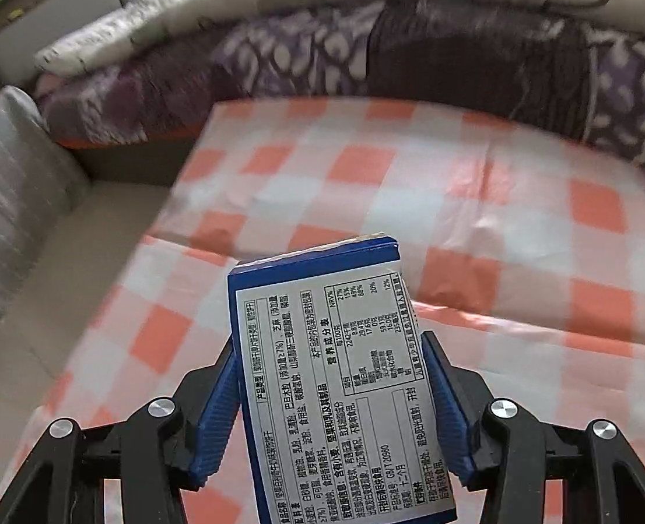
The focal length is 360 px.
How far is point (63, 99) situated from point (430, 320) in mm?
1181

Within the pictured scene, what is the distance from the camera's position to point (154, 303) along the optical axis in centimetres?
33.4

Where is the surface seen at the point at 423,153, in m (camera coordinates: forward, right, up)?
(0.341, 0.101, 0.109)

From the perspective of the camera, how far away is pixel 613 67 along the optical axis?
0.838 ft

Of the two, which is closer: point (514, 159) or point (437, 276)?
point (437, 276)

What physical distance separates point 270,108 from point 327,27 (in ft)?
0.465

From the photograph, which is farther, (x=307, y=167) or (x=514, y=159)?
(x=307, y=167)

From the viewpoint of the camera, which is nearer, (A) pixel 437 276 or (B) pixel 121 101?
(A) pixel 437 276

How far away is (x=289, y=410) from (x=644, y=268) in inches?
11.82

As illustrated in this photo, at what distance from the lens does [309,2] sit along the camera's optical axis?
1.498 ft

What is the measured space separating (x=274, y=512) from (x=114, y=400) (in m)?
0.278

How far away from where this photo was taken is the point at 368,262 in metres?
0.114

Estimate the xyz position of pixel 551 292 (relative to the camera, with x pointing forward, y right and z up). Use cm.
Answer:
(22.7, 16.9, -2.4)

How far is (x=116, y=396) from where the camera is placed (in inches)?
11.18

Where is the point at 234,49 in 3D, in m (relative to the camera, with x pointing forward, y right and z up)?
(0.485, -0.142, 0.333)

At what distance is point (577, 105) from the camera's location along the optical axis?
299 mm

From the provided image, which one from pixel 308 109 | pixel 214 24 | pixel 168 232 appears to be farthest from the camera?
pixel 214 24

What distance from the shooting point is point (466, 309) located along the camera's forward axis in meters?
0.246

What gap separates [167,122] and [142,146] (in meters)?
0.228

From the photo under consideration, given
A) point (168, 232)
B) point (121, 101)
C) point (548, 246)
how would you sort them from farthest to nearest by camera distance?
point (121, 101)
point (168, 232)
point (548, 246)

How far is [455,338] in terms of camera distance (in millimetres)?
237

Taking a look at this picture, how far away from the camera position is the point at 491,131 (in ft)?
1.108

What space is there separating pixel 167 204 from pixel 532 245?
1.412 feet
